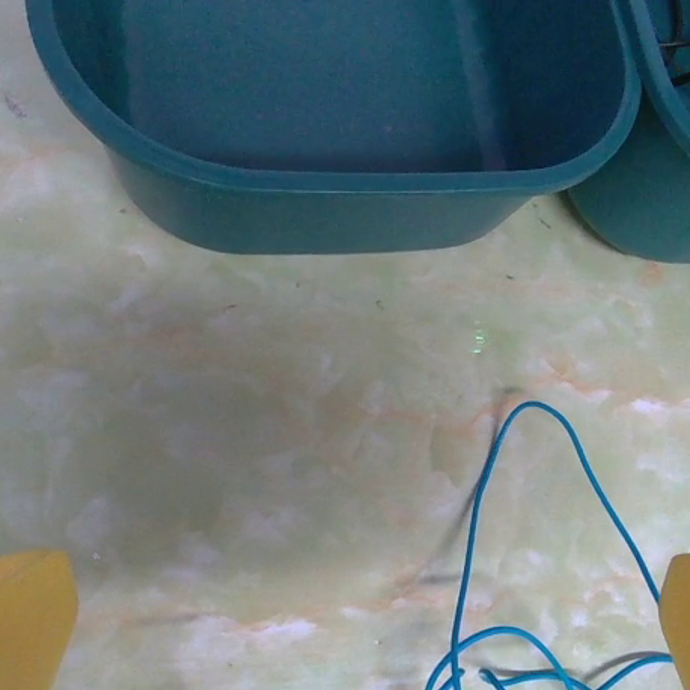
Input: How far to the side of the end effector does the empty teal bin at (330, 211) lie?
Output: Left: 1.1cm
Input: Identify whether the end effector should move up or down in the wrist image to point at the empty teal bin at (330, 211).
Output: Up
Input: How far does the hand have to reach forward to get level with the empty teal bin at (330, 211)?
Output: ~8.7cm
